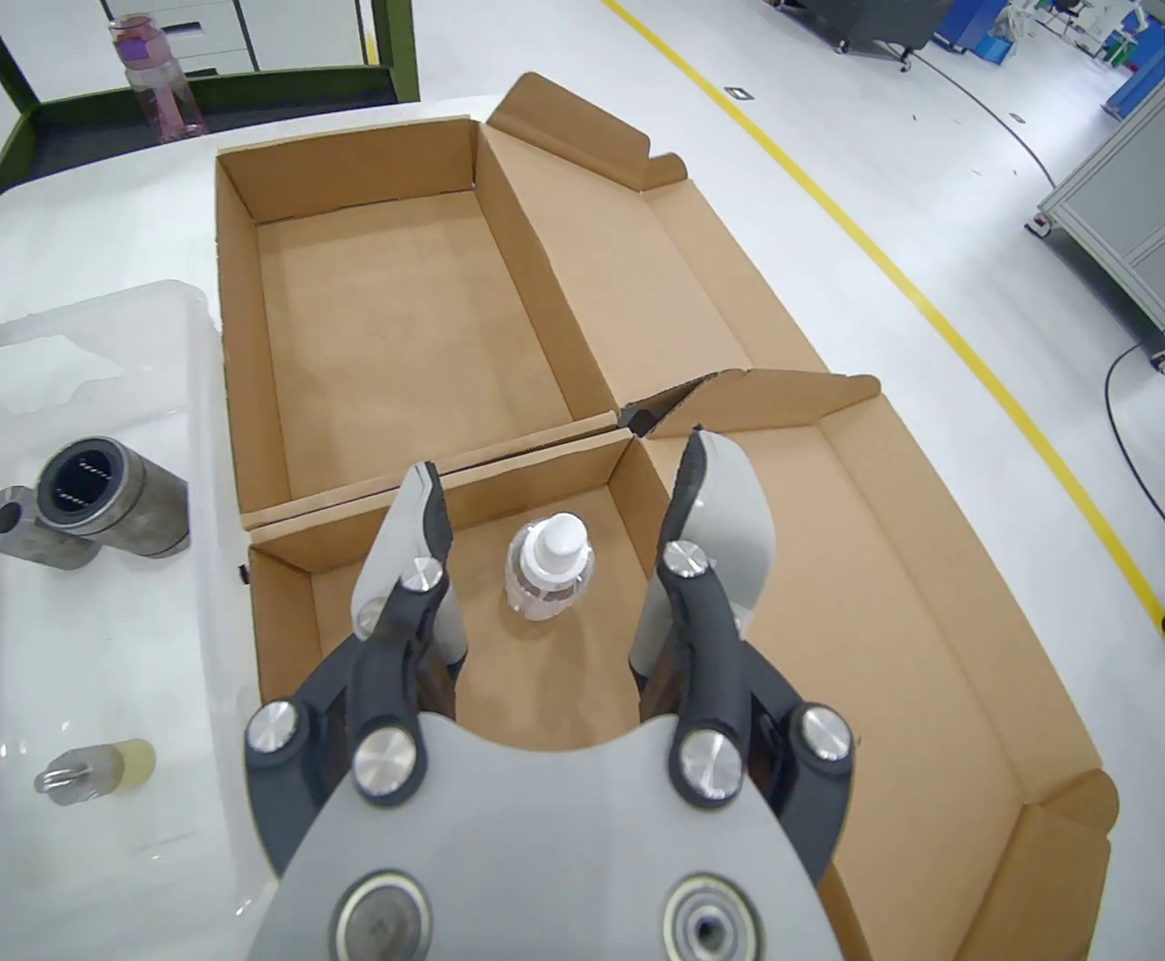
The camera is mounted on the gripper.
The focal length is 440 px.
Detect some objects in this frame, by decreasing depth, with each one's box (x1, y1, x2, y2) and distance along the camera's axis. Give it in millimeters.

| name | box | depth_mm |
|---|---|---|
| blue bin | [973, 35, 1013, 65] | 3105 |
| gray metal cabinet | [800, 0, 953, 49] | 2421 |
| gray metal cabinet | [105, 0, 256, 76] | 1213 |
| pink water bottle | [110, 14, 208, 143] | 538 |
| open cardboard box | [217, 74, 824, 529] | 369 |
| open cardboard box | [250, 369, 1117, 961] | 239 |
| clear plastic bottle | [505, 512, 595, 622] | 161 |

